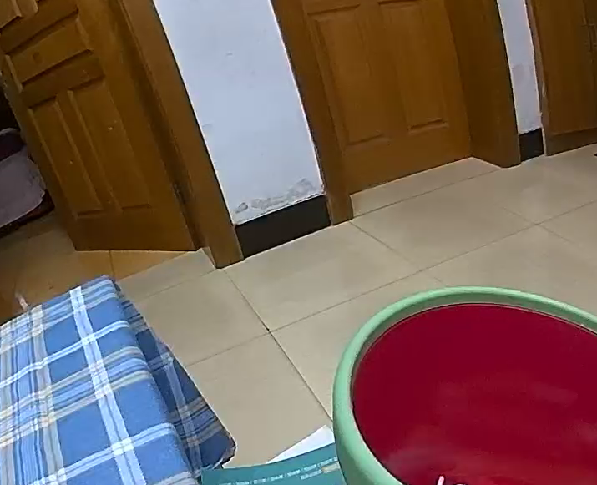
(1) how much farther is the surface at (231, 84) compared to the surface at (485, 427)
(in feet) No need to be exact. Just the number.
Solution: 4
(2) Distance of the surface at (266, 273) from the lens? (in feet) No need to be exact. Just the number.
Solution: 5
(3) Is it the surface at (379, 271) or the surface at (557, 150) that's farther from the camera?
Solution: surface at (557, 150)
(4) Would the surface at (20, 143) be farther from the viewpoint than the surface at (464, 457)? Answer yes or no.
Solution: yes
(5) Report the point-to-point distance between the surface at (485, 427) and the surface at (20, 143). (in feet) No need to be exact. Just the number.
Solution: 12
